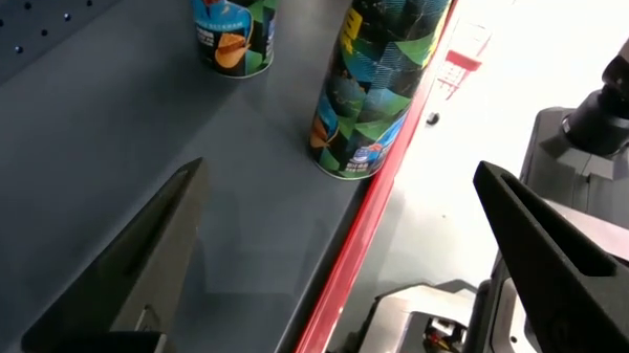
- please estimate depth for the tall green yellow-lidded chip canister at (376, 87)
Report lengths in millimetres. Leave out the unit.
= 207
- Estimate depth: the spot at (218, 271). Report lengths in millimetres. Leave out the unit.
= 217
- Give an estimate of the distance between the tall green yellow-lidded chip canister at (376, 87) and the spot at (495, 79). Report lengths in millimetres. Leave out the unit.
= 1889
- The spot at (108, 111) is how far from the camera in millimetres? Leave out the unit.
= 268
- Is distance camera to the spot at (564, 302) smaller than 52 mm?
= No
- Depth reading at the spot at (310, 250) in millimetres? Leave out the unit.
= 231
- If I'm looking through this camera, how far away is the spot at (150, 138) in millimetres? Leave out the unit.
= 259
